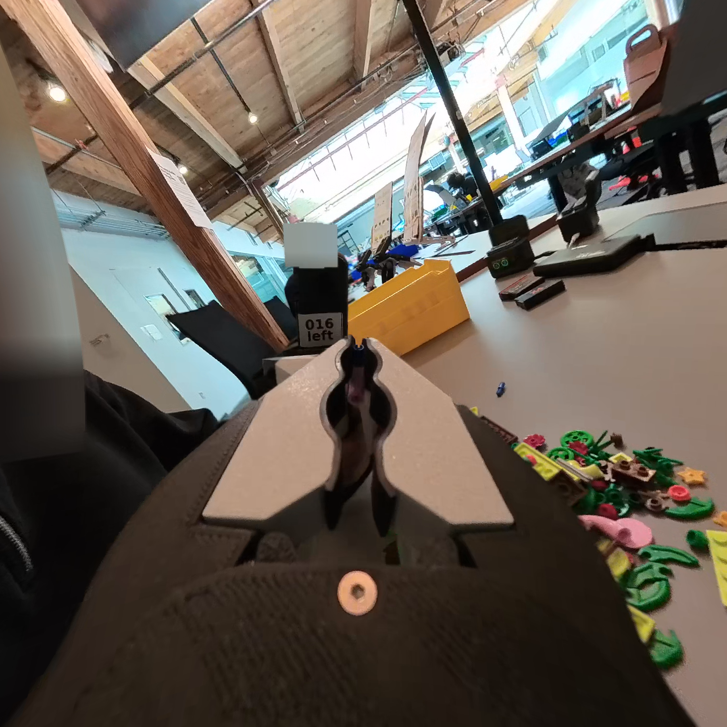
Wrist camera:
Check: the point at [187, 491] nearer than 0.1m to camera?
Yes

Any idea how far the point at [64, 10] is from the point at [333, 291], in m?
It's about 2.641m.

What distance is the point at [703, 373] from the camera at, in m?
Around 0.219m.

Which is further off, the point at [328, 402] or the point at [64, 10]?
The farther one is the point at [64, 10].

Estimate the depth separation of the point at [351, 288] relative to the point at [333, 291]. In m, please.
About 2.306m.

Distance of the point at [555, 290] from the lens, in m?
0.445m from the camera.

